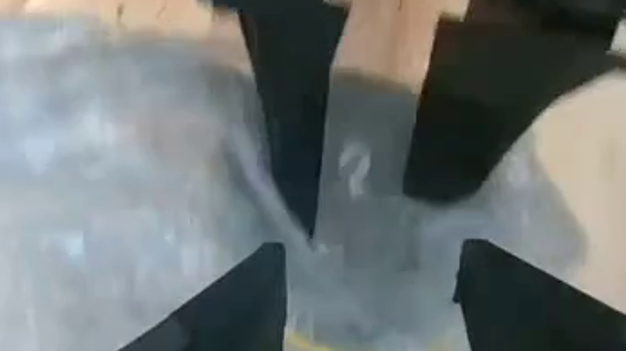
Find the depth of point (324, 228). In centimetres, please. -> Maybe 19.1 centimetres.
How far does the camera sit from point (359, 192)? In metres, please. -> Point (359, 192) sits about 0.192 metres away.
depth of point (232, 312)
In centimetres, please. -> Close to 7.5 centimetres.
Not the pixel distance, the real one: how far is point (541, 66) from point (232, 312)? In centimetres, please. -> My estimate is 11.1 centimetres.
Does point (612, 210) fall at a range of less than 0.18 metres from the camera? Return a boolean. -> false
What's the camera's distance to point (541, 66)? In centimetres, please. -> It's about 14.9 centimetres away.
